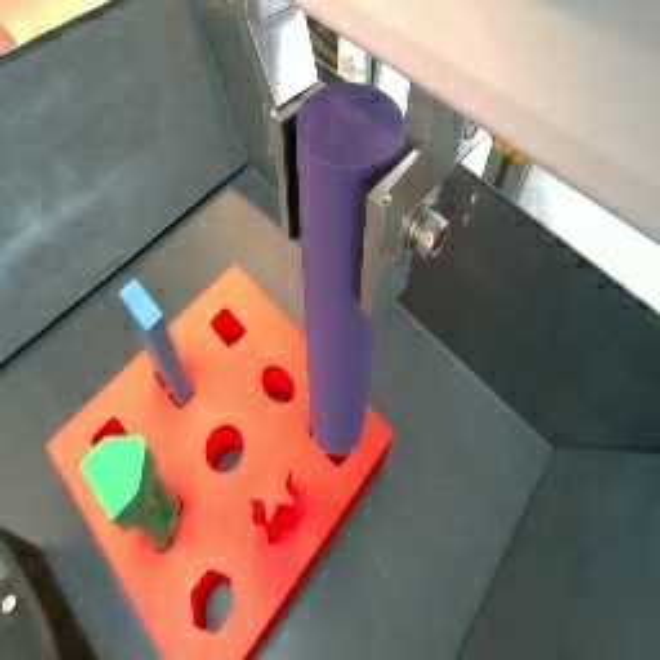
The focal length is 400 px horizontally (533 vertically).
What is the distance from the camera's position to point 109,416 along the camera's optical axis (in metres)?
0.378

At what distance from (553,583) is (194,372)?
35.3cm

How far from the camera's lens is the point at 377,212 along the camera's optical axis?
0.112m

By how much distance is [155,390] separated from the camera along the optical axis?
39.2 centimetres

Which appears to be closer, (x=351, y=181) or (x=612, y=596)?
(x=351, y=181)

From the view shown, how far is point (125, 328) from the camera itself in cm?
47.7

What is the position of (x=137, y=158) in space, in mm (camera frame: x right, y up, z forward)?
(-240, 167, 520)

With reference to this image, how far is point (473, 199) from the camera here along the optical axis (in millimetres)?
380

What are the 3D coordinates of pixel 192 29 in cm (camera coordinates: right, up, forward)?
(-18.1, 31.3, 55.5)

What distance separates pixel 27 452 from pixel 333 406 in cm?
38.0

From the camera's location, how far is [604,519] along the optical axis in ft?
1.132

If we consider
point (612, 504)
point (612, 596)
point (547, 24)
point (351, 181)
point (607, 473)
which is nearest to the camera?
point (547, 24)

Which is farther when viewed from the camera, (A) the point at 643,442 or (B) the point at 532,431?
(B) the point at 532,431

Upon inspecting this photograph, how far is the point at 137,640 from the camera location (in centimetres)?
34.7

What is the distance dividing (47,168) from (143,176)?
0.104 metres

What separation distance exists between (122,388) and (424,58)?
1.285 feet

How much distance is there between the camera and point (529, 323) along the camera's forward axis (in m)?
0.390

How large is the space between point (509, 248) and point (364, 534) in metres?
0.246

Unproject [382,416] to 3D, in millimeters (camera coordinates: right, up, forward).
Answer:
(66, -71, 441)

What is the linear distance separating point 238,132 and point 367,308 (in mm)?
519

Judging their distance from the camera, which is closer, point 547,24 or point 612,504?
point 547,24

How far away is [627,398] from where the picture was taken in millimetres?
352

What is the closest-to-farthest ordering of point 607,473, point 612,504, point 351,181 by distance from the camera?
point 351,181, point 612,504, point 607,473
